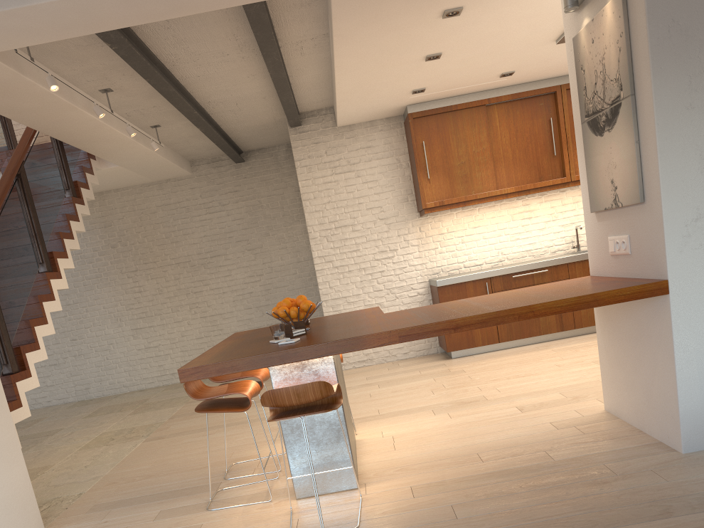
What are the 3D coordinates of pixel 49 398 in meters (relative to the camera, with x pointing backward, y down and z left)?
(-9.06, 1.99, 4.52)

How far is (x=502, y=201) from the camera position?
7.59 metres

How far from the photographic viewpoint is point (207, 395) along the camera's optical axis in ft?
12.1

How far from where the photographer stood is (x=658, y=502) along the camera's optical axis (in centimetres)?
261

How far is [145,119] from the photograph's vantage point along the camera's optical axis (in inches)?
262

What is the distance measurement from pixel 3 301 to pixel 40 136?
2.11 meters

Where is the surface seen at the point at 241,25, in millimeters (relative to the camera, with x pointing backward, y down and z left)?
(-4805, -1652, 784)

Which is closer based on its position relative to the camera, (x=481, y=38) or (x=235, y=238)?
(x=481, y=38)

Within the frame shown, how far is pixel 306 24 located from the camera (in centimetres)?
501

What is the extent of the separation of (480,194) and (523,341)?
1.72 m

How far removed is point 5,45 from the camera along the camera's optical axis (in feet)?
11.9

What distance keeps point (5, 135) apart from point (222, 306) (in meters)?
3.31

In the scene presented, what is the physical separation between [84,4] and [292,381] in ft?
7.02

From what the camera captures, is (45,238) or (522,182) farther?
(522,182)

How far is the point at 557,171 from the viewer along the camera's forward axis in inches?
284

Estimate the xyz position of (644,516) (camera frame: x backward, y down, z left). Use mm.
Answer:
(-2511, 1071, -1262)

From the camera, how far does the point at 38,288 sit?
220 inches

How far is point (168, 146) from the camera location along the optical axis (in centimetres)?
796

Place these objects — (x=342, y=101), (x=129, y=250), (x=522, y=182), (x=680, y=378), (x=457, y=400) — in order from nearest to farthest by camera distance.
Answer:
(x=680, y=378) < (x=457, y=400) < (x=342, y=101) < (x=522, y=182) < (x=129, y=250)

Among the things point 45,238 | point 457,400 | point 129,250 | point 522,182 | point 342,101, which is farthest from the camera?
point 129,250

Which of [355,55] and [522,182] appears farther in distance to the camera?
[522,182]

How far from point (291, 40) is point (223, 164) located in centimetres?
407

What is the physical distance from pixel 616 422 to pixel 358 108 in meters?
4.31
